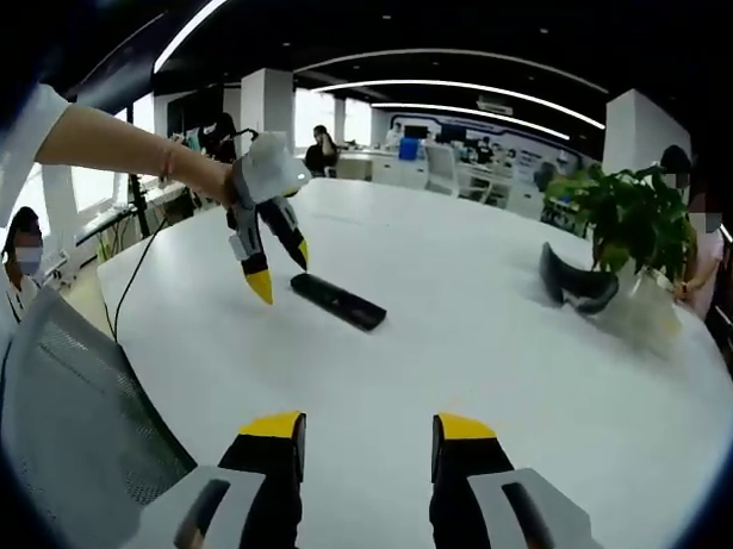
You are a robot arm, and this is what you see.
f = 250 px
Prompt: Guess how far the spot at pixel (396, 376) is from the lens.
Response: Its depth is about 23.5 centimeters.

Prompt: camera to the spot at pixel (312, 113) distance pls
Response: The spot at pixel (312, 113) sits about 420.5 centimeters away.

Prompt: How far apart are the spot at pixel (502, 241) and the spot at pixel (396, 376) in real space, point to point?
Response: Just about 52.1 centimeters.

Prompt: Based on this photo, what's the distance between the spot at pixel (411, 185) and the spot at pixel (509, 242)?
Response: I'd say 216.4 centimeters.

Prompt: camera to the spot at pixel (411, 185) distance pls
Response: Somewhere near 256.2 centimeters.

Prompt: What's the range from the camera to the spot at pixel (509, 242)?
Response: Maybe 58.7 centimeters.

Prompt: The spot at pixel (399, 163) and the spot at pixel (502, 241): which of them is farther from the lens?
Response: The spot at pixel (399, 163) is farther.

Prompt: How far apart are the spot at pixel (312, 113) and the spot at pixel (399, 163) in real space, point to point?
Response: approx 294.1 centimeters

